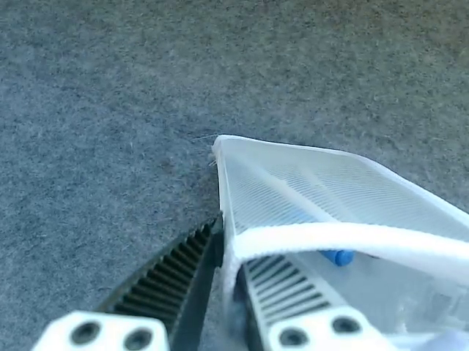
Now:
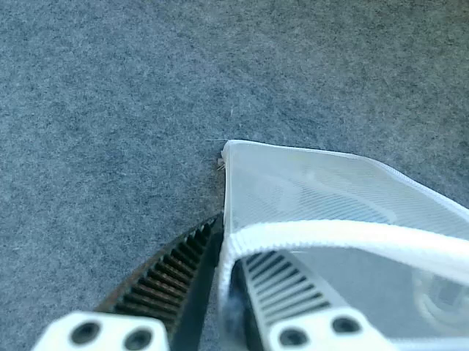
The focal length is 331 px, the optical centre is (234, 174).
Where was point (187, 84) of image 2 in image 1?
[84, 132]
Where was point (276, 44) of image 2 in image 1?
[158, 73]
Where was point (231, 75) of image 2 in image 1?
[124, 112]
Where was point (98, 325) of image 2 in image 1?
on the gripper
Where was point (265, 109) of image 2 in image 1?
[164, 133]
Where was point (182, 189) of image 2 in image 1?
[106, 230]
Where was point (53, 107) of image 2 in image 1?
out of view
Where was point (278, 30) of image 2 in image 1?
[157, 60]
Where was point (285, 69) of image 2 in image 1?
[172, 92]
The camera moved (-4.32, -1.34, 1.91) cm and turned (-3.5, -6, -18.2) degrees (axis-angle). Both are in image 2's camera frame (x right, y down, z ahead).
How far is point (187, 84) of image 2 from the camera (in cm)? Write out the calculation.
In image 1: (84, 132)
Lens distortion: small
Without the rotation = (84, 132) rotated by (3.5, 6, 18.2) degrees = (145, 75)
Disparity in x = 145 - 187 = -42 px
Pixels from centre = 145 - 234 = -89 px
Depth = (focal length * move right - pixels from centre * move ahead) / disparity = (331 * (-4.32) - (-89) * 1.91) / (-42) = (-1429.92 - (-169.99)) / (-42) = -1259.93 / (-42) = 30.0 cm
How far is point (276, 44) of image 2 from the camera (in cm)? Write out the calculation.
In image 1: (158, 73)
Lens distortion: small
Without the rotation = (158, 73) rotated by (3.5, 6, 18.2) degrees = (231, 39)
Disparity in x = 231 - 276 = -45 px
Pixels from centre = 231 - 234 = -3 px
Depth = (focal length * move right - pixels from centre * move ahead) / disparity = (331 * (-4.32) - (-3) * 1.91) / (-45) = (-1429.92 - (-5.73)) / (-45) = -1424.19 / (-45) = 31.6 cm
